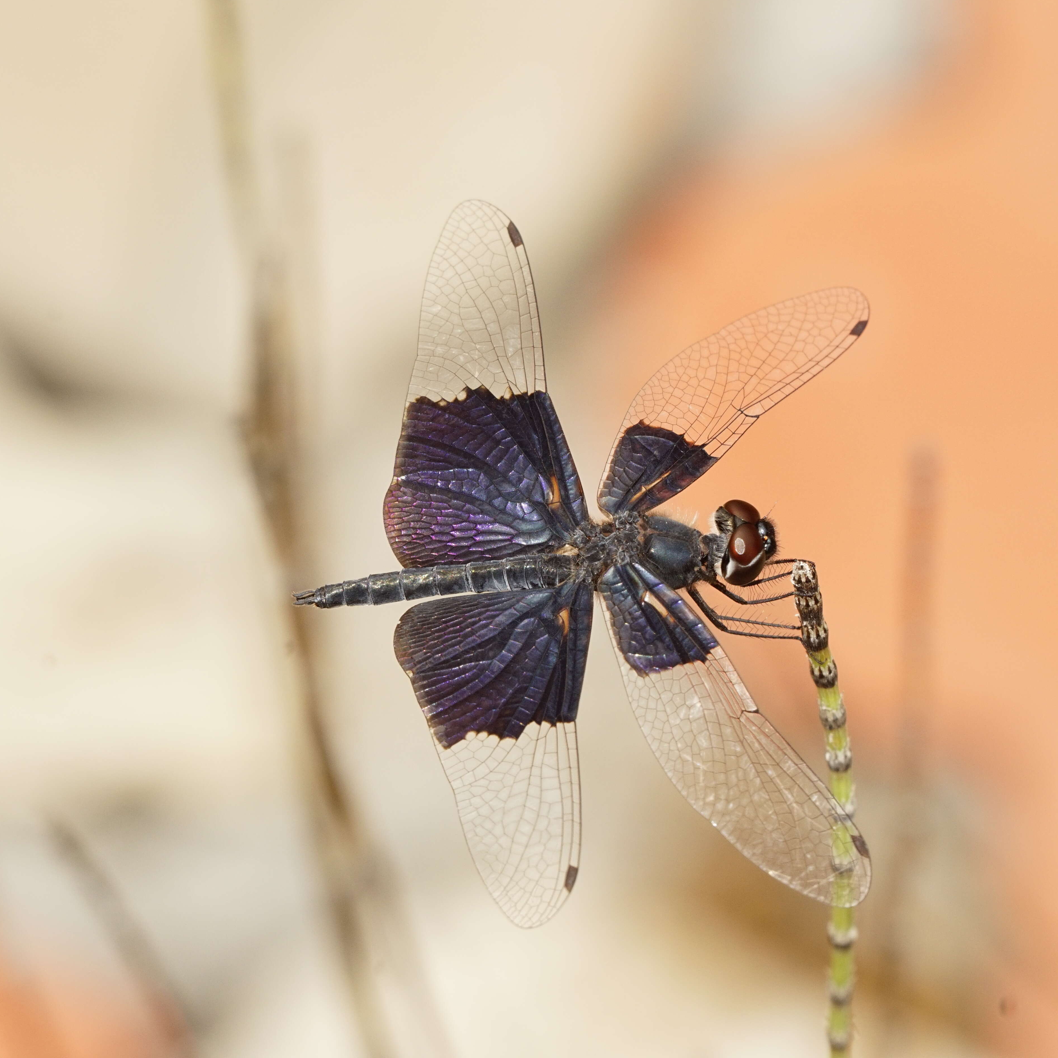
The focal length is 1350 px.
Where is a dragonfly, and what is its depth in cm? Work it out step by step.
Position in the image: (562, 559)
Edges: (491, 205), (775, 878)
Apparent size = √((775 − 491)² + (878 − 205)²) = 730 px
True size ≈ 4.5 cm
Distance = focal length × true size ÷ apparent size = 1350 × 4.5 ÷ 730 = 8.3 cm
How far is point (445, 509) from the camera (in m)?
0.084
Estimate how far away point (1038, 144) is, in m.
0.104
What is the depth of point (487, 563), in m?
0.083
